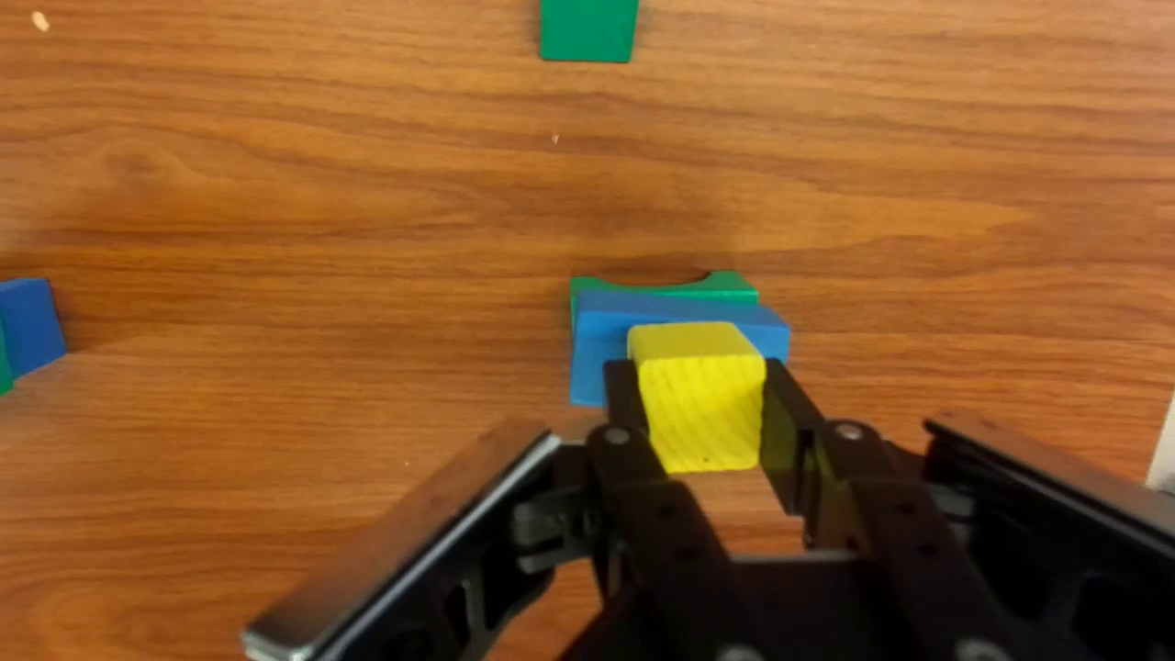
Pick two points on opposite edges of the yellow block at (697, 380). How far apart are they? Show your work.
True size ≈ 4.0 cm
Edge pixels: (694, 322), (702, 471)
Size in pixels = √((702 − 694)² + (471 − 322)²) = 149 px
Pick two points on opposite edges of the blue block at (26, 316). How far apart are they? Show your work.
True size ≈ 3.1 cm
Edge pixels: (17, 279), (40, 366)
Size in pixels = √((40 − 17)² + (366 − 279)²) = 90 px
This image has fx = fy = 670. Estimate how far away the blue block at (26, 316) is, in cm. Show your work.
Distance from the camera = focal length × true size / size in pixels = 670 × 3.1 / 90 = 23.1 cm
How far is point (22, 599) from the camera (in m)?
0.288
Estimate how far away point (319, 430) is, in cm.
26.7
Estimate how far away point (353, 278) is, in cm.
24.9
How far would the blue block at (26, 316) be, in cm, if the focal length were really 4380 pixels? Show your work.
Distance from the camera = focal length × true size / size in pixels = 4380 × 3.1 / 90 = 150.9 cm
